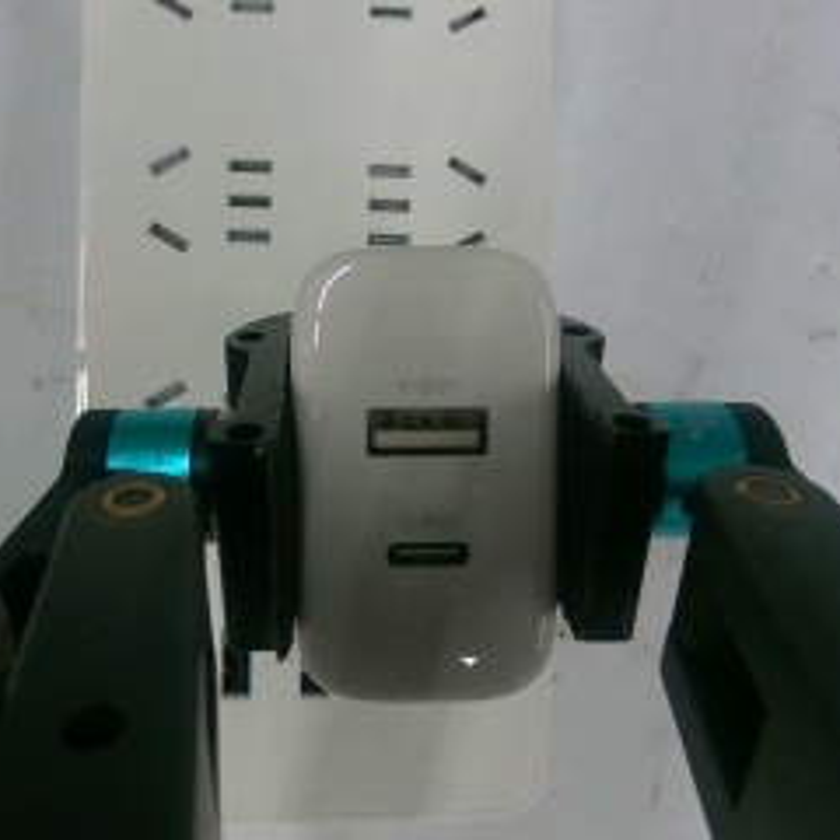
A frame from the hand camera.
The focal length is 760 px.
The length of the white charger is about 5.7 cm.
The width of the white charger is 3.1 cm.
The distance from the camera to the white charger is 9.4 cm.
